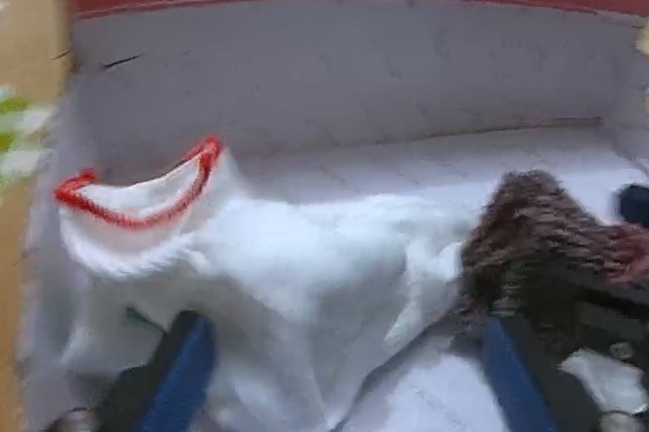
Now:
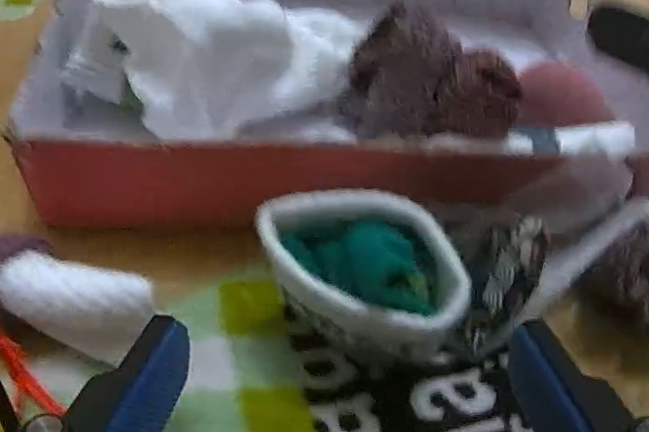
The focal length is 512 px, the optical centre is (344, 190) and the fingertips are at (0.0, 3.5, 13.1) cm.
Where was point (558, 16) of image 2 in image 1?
[635, 114]
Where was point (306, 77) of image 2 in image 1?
[414, 302]
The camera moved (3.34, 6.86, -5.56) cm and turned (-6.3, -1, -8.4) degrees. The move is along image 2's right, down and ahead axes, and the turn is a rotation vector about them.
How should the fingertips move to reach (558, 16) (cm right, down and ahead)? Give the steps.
Match in image 1: (635, 114)
Lens distortion: too large to triangulate
Estimated depth ≈ 30.4 cm
Right of the camera ≈ 14.2 cm
Down from the camera ≈ -11.5 cm
From the fingertips = (right, down, depth) − fingertips = (14.2, -11.5, 30.4) − (0.0, 3.5, 13.1) = (14.2, -15.0, 17.3) cm
Between the fingers? no
